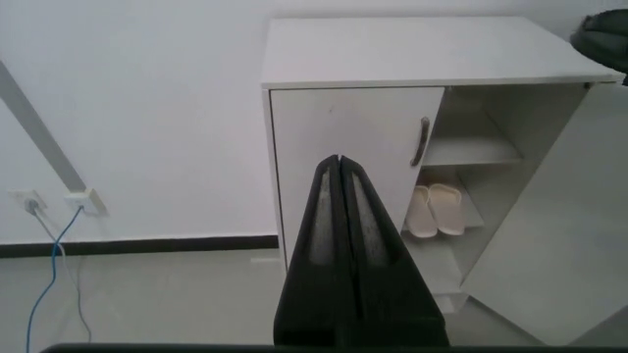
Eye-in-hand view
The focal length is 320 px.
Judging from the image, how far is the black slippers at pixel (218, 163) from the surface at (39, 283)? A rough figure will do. No black slippers in this image.
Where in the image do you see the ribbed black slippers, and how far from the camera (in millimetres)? Can't see any ribbed black slippers.
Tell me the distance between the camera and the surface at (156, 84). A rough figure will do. 701 millimeters.
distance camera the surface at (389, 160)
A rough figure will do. 522 millimeters.
